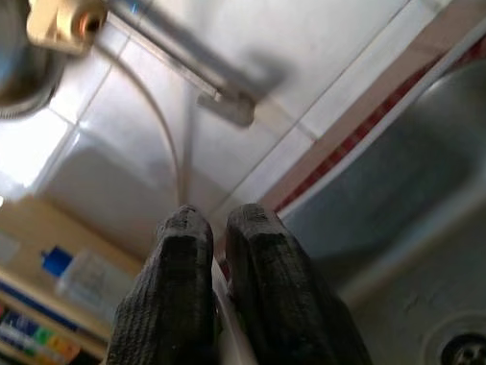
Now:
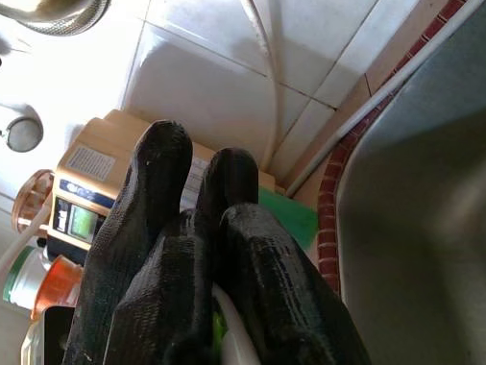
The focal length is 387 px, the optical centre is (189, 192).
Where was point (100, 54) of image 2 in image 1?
[27, 142]
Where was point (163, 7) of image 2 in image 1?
[95, 119]
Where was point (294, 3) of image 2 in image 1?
[203, 144]
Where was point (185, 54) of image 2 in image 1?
[107, 160]
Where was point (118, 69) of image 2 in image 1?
[41, 158]
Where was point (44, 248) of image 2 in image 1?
out of view
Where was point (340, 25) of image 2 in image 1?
[236, 168]
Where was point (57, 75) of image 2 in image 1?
out of view
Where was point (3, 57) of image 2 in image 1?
out of view
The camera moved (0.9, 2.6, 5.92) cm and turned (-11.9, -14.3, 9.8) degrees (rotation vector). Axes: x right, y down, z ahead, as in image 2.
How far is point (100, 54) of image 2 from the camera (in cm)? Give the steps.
In image 1: (27, 142)
Lens distortion: small
Without the rotation = (27, 142) rotated by (11.9, 14.3, -9.8) degrees = (115, 84)
Disparity in y = 84 - 54 = 30 px
Pixels from centre = 84 - 192 = -108 px
Depth = (focal length * move down - pixels from centre * move ahead) / disparity = (387 * 2.6 - (-108) * 5.92) / 30 = (1006.2 - (-639.36)) / 30 = 1645.56 / 30 = 54.9 cm
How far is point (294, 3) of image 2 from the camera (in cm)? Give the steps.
In image 1: (203, 144)
Lens distortion: small
Without the rotation = (203, 144) rotated by (11.9, 14.3, -9.8) degrees = (289, 45)
Disparity in y = 45 - 3 = 42 px
Pixels from centre = 45 - 192 = -147 px
Depth = (focal length * move down - pixels from centre * move ahead) / disparity = (387 * 2.6 - (-147) * 5.92) / 42 = (1006.2 - (-870.24)) / 42 = 1876.44 / 42 = 44.7 cm
